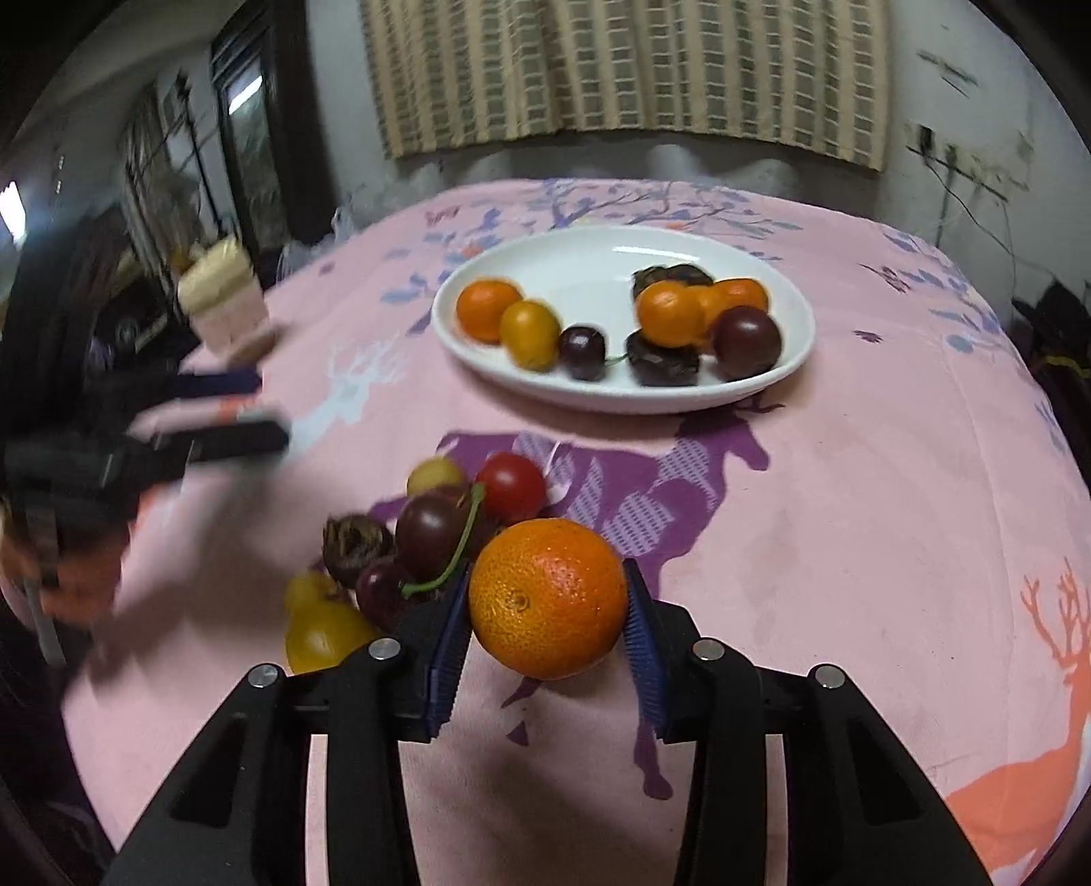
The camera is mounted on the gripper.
Seen from the camera, which is farther off, the white plate at (x=581, y=272) or the orange at (x=547, y=583)?
Answer:
white plate
Width across the orange at (x=547, y=583), please. In m, please.
Answer:
0.040
Estimate how far from the lens the red tomato at (x=513, y=481) is. In m, please.
Answer:
0.167
